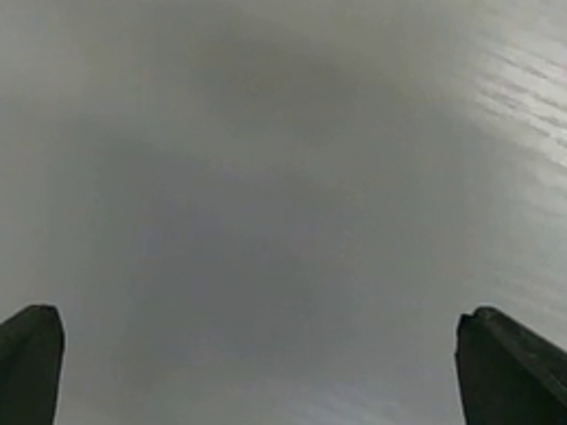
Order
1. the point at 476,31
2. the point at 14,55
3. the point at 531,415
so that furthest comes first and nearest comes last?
the point at 14,55 > the point at 476,31 > the point at 531,415

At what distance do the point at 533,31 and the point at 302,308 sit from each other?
98 mm

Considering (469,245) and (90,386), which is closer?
(469,245)

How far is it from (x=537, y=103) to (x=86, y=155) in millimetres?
127

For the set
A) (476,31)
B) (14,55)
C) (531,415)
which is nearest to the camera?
(531,415)

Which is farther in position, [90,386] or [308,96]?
[90,386]

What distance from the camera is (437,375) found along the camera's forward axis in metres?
0.24

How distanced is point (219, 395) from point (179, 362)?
15 millimetres

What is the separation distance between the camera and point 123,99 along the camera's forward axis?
24.4 cm

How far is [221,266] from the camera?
0.810ft

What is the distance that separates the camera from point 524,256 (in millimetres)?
233

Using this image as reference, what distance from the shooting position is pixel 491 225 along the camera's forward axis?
9.20 inches

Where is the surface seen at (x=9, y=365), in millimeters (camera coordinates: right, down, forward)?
(-38, 21, 119)

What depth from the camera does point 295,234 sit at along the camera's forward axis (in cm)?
24.2

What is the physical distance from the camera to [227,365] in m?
0.25

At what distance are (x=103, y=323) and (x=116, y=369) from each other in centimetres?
1.4

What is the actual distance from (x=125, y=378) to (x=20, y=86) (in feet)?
0.30

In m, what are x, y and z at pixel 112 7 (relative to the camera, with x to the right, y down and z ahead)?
(-0.048, -0.058, 0.241)

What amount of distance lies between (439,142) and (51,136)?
0.11 m

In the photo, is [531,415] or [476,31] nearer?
[531,415]

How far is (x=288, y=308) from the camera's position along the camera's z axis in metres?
0.24

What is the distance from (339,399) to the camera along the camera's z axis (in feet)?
0.81

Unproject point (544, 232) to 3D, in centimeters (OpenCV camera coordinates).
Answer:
(7.0, 0.5, 23.2)
